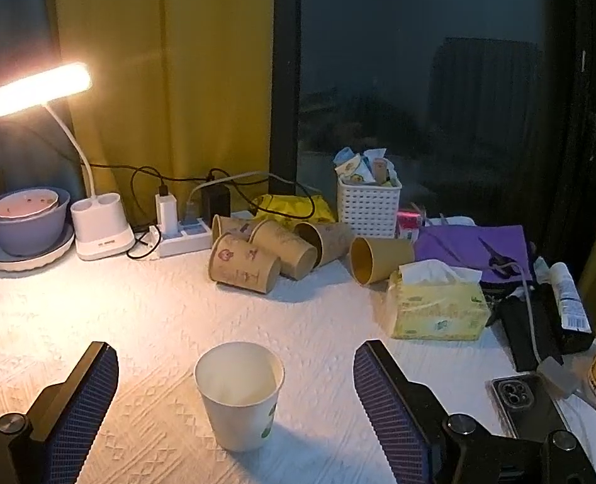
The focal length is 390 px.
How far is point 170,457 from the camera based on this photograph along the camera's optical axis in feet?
0.938

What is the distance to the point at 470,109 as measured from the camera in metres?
0.828

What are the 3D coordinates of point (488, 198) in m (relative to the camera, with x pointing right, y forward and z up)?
(0.528, 0.972, 0.116)

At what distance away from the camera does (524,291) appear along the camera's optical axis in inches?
19.64

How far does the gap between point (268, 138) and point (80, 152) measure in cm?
30.7

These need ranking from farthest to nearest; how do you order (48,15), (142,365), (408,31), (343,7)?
(408,31) → (343,7) → (48,15) → (142,365)

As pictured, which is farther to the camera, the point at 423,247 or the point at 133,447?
the point at 423,247

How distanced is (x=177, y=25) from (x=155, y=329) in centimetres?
43.5

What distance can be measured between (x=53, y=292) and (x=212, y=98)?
383mm

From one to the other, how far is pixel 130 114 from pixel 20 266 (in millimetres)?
304

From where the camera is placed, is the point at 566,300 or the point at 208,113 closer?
the point at 566,300

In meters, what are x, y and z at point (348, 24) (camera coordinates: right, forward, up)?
(0.107, 0.638, 0.402)

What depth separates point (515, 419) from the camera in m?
0.317

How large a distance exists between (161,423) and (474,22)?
96.7cm

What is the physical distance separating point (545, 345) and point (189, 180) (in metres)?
0.591

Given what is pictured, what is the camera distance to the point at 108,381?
97 millimetres

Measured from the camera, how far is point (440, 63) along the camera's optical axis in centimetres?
74.5

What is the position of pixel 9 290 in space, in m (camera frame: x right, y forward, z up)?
(-0.423, 0.453, -0.074)

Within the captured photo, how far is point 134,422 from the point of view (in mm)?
313

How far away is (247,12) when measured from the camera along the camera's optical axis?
0.495m

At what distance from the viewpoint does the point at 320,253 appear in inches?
22.38

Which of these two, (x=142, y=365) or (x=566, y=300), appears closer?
(x=142, y=365)

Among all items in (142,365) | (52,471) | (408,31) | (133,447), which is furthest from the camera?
(408,31)
